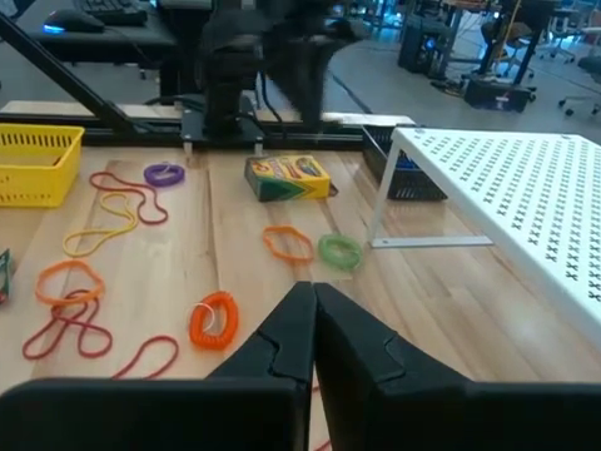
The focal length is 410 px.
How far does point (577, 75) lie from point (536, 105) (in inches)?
32.61

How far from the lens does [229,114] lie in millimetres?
611

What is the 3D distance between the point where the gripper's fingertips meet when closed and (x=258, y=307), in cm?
26.6

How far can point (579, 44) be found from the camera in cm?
433.1

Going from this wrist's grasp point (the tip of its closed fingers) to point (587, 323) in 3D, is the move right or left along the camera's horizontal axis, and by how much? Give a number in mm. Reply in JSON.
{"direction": "right", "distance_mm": 140}

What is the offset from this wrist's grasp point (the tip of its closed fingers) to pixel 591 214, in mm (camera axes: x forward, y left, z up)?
(190, -203, 27)

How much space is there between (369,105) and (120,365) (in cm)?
343.7

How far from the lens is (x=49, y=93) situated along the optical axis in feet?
8.904

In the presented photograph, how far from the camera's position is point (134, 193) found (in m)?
0.491

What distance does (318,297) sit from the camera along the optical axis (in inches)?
3.69

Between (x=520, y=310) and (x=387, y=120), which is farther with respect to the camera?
(x=387, y=120)

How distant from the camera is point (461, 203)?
0.304 meters

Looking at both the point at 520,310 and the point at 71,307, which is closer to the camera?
the point at 71,307

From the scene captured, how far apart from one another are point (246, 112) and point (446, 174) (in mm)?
426

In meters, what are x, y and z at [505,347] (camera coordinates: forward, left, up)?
(0.367, -0.181, -0.108)

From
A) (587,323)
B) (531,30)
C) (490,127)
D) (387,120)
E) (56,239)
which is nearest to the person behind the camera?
(587,323)

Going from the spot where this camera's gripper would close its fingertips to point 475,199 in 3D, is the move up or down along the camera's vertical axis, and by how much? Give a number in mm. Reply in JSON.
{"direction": "up", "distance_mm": 37}

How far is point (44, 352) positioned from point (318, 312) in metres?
0.298

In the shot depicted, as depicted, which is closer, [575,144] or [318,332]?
[318,332]

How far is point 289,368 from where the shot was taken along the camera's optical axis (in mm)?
62

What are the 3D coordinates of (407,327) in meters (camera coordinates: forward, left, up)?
(0.370, -0.096, -0.092)

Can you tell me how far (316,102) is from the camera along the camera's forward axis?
15.33 inches

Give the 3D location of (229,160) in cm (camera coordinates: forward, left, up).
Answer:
(59.9, 10.6, 9.5)

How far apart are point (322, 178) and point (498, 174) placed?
0.777ft

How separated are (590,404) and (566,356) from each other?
16.05 inches

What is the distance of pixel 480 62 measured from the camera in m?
4.086

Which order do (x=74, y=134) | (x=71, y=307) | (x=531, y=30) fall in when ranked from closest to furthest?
1. (x=71, y=307)
2. (x=74, y=134)
3. (x=531, y=30)
